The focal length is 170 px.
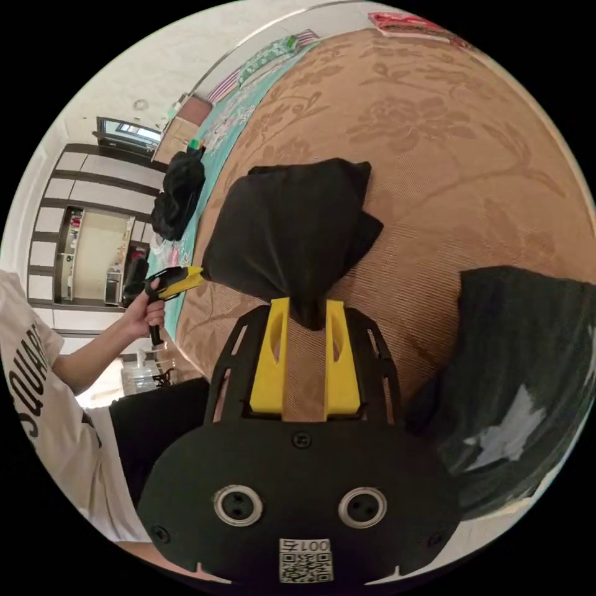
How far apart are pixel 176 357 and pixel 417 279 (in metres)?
2.759

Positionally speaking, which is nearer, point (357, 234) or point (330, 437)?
point (330, 437)

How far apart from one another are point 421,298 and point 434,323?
0.027 metres

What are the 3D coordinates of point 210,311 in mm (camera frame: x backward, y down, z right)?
(-340, 15, -189)

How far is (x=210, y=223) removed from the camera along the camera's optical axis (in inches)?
15.27

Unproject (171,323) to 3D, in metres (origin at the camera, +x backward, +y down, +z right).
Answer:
(-0.476, 0.061, -0.418)

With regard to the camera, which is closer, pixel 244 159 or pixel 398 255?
pixel 398 255

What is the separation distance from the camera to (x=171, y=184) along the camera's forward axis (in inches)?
17.33

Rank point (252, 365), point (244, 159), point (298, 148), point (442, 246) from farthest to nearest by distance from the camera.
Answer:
point (244, 159) → point (298, 148) → point (442, 246) → point (252, 365)

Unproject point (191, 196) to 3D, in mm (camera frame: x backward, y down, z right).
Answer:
(-446, -355, -359)

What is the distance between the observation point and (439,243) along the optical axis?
0.129 metres

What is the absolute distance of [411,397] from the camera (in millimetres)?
136

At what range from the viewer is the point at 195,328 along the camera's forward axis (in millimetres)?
362

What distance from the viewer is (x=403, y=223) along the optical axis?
149 millimetres

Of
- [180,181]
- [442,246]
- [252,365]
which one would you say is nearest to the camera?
[252,365]

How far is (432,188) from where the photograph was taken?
12.8 cm

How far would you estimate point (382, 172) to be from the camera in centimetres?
15.7

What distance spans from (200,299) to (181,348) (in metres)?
0.149

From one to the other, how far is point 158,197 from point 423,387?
119.3 centimetres

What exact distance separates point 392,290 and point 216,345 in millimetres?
308

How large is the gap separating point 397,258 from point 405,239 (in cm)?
2.1

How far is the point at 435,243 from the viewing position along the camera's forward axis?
13.1 cm

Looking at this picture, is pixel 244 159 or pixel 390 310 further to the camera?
pixel 244 159
